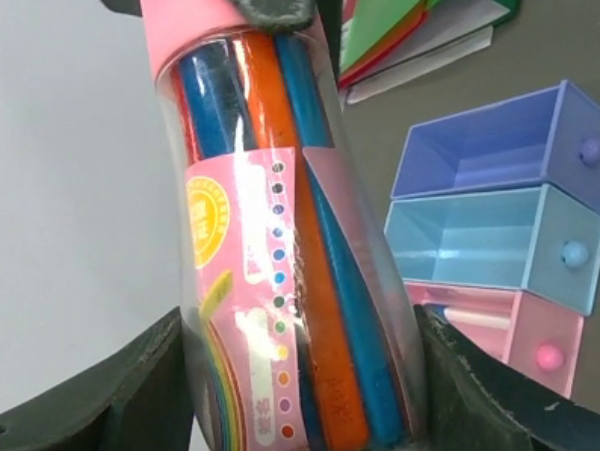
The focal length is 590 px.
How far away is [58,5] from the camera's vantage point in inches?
25.11

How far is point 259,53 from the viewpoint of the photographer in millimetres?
121

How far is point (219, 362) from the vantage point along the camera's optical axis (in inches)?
4.49

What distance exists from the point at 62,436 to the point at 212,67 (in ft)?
0.258

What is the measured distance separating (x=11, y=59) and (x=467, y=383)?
0.643m

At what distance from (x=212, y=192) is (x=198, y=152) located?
10 mm

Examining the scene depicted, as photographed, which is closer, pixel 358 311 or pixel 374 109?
pixel 358 311

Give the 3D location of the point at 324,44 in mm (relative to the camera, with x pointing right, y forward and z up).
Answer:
(6, 136, 41)

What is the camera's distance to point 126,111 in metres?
0.672

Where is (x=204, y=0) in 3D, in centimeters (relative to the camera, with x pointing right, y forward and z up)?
(-2.0, 12.4, 4.7)

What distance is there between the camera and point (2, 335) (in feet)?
1.956

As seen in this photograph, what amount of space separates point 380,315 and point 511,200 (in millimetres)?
362

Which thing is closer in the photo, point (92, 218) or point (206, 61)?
point (206, 61)

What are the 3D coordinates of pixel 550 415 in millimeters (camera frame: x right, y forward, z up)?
(35, 80, -26)

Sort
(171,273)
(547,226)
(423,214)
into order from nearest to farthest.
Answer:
(547,226)
(423,214)
(171,273)

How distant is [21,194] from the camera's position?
0.612 m

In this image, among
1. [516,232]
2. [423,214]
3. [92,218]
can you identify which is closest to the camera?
[516,232]

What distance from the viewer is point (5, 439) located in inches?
2.73

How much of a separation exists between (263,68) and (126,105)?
1.943ft

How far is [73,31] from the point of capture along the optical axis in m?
0.645

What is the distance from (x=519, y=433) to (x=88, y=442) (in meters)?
0.054

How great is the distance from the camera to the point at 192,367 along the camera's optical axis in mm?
121

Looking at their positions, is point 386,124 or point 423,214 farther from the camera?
point 386,124
